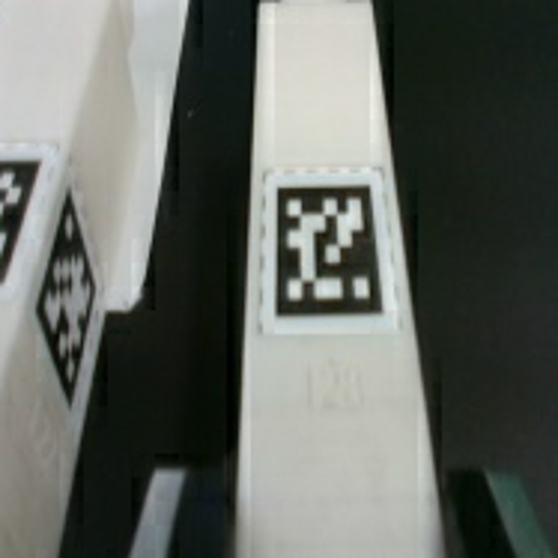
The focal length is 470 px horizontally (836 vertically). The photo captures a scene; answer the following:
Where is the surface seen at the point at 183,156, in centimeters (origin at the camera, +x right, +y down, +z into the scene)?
(-3.0, -2.1, 14.8)

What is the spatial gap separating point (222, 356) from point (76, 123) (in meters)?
0.045

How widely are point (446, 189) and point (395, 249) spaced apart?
68mm

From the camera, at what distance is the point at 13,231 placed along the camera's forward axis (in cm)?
9.4

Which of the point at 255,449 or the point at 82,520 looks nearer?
the point at 255,449

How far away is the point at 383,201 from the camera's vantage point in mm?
86

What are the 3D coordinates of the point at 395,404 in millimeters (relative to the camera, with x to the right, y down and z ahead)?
(17, 10, 69)

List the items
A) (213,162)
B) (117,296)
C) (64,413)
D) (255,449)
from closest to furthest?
(255,449) → (64,413) → (117,296) → (213,162)

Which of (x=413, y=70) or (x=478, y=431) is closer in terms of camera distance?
(x=478, y=431)

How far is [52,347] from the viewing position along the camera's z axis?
0.317 feet

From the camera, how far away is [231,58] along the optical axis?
0.169 metres

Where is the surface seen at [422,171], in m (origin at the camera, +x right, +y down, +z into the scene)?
(0.045, -0.019, 0.144)

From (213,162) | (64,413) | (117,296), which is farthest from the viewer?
(213,162)

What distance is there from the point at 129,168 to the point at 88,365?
0.040 m

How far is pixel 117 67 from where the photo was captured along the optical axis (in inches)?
5.14

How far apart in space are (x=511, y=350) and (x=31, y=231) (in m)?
0.110

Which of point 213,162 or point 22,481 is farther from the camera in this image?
point 213,162

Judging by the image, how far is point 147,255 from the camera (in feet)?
0.430

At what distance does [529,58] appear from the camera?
0.549 ft

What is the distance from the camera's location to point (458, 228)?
135 mm

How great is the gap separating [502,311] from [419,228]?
2.6 cm

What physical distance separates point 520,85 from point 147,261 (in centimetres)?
12.9

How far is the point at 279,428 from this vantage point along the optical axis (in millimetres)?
69
